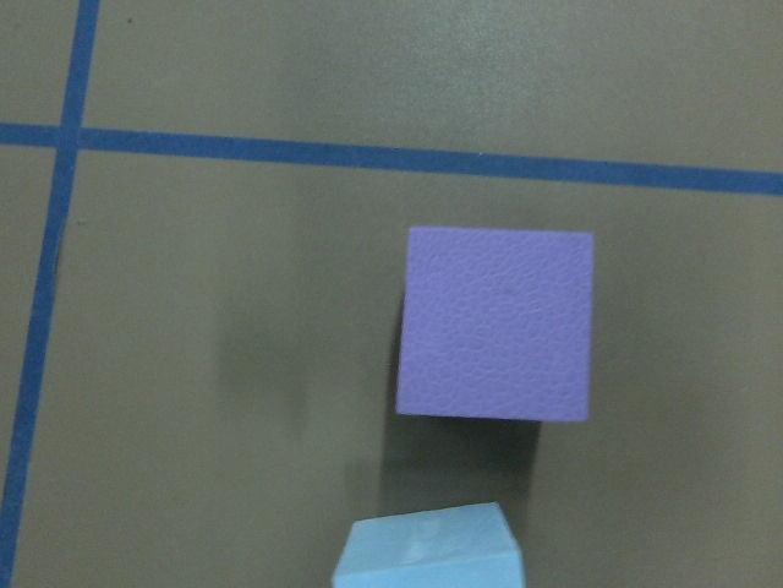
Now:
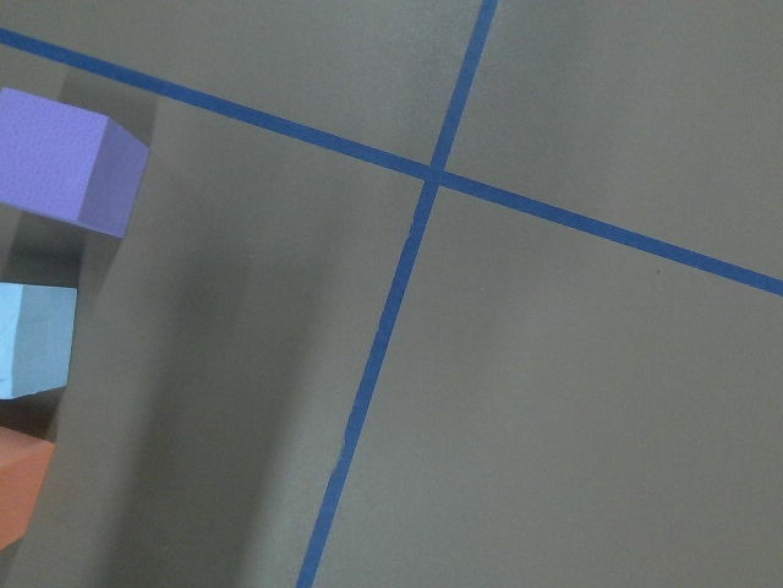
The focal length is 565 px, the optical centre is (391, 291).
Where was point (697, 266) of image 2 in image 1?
out of view
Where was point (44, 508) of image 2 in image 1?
out of view
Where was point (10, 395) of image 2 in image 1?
out of view
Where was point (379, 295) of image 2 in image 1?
out of view
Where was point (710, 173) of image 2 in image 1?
out of view
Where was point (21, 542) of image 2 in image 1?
out of view
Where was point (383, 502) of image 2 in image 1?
out of view
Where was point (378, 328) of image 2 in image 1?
out of view
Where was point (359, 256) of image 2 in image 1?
out of view
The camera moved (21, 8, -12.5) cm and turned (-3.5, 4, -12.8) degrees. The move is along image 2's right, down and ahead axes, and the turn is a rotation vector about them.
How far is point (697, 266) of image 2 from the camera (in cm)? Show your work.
Match in image 1: out of view, so can't triangulate
Depth ~ 38.4 cm
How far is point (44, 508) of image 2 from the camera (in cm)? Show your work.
Match in image 1: out of view, so can't triangulate
Depth ~ 35.6 cm
